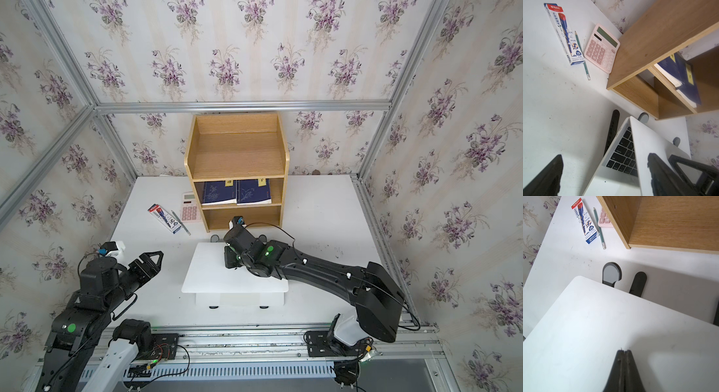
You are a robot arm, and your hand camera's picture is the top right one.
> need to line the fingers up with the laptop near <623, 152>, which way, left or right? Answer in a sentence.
In the photo, the laptop near <623, 152> is found to the right of the gripper.
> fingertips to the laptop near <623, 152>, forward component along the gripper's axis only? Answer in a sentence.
The remaining forward travel before the fingers are even with the laptop near <623, 152> is 4.6 inches.
